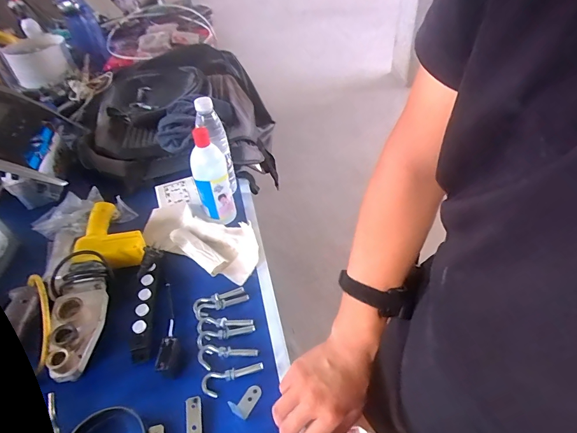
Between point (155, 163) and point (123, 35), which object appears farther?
point (123, 35)

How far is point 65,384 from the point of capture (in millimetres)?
510

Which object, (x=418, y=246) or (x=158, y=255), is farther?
(x=158, y=255)

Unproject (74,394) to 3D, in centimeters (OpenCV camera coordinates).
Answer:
(-29.3, 24.3, 50.1)

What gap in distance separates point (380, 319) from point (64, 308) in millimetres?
469

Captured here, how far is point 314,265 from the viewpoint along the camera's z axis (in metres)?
1.638

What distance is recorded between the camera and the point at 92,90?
1.193 meters

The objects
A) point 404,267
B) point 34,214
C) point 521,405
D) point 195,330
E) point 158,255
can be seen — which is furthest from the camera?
point 34,214

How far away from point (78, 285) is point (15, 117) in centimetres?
51.7

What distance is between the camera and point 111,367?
0.541 meters

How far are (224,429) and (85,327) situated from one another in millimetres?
256

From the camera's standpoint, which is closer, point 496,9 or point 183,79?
point 496,9

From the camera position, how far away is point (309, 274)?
1595 millimetres

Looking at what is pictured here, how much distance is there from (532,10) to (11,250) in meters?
0.849

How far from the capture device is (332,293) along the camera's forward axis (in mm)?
1502

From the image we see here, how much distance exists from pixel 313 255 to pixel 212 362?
1167 millimetres

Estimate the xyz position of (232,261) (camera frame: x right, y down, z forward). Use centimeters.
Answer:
(-10.2, 8.2, 66.6)

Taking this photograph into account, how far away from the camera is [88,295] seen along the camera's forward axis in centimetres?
58.9

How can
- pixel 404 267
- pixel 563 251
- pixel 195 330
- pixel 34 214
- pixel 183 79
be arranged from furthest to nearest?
pixel 183 79 > pixel 34 214 > pixel 195 330 > pixel 404 267 > pixel 563 251

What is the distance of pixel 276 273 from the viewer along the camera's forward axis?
5.235ft

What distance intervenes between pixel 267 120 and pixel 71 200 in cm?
62.2

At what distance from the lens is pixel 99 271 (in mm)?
616

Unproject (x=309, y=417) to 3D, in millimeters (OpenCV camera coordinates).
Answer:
(23, 220, 401)
